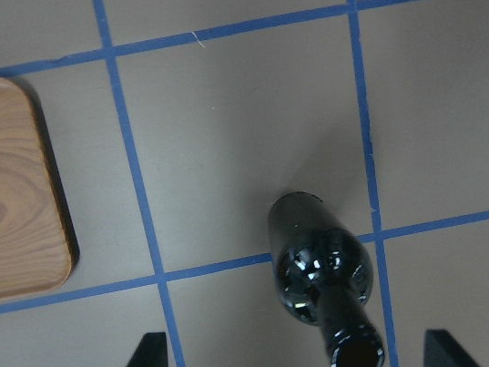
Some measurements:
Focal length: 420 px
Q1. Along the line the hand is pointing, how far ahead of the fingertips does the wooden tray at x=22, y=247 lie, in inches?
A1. 11.1 inches

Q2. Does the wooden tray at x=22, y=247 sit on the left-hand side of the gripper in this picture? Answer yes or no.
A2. yes

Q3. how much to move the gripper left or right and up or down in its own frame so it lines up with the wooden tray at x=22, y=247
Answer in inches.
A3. left 10.5 inches, then down 1.4 inches

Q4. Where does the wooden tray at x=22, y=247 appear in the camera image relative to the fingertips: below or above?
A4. above

